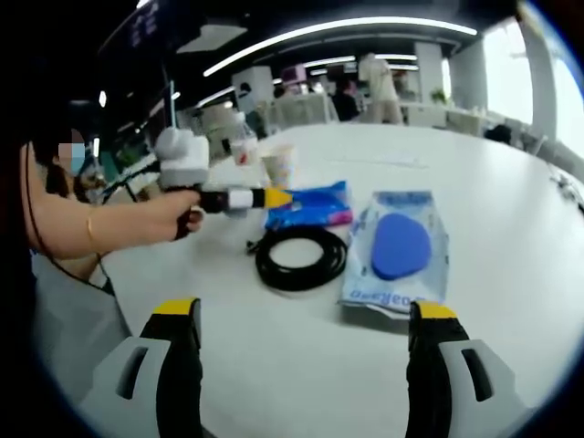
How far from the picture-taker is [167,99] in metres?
0.474

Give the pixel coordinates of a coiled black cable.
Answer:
(301,257)

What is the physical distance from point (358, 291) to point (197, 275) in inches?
8.40

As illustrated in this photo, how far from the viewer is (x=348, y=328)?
15.3 cm

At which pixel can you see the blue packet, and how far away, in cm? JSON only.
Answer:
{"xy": [310, 205], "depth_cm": 30.3}

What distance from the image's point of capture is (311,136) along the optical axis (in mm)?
802

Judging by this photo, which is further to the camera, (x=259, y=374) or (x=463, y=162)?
(x=463, y=162)

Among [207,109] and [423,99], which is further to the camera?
[207,109]

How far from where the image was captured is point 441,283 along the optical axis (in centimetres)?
15.1

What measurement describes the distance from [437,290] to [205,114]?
20.635ft

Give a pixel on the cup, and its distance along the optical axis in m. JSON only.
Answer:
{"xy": [278, 166], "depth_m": 0.361}

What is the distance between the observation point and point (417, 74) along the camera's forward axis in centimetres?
329.9

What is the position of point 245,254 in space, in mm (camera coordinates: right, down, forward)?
(-78, 51, 262)

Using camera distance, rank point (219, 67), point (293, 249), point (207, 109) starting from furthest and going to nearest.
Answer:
point (207, 109) > point (219, 67) > point (293, 249)

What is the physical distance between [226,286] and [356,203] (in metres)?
0.236

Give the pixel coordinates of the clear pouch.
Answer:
(372, 290)

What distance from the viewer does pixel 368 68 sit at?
1850 millimetres

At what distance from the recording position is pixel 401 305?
138 mm

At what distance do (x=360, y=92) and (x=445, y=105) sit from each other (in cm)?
149.3

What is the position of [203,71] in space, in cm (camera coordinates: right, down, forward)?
(-274.9, -412.7, 376.7)

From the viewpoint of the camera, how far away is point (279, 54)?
414.1 centimetres
